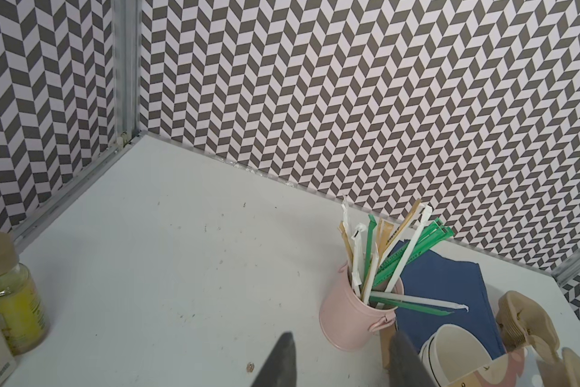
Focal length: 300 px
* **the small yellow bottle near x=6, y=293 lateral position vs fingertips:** left 29.3cm
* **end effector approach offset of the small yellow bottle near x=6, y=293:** 13.6cm
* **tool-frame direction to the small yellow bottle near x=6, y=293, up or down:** down
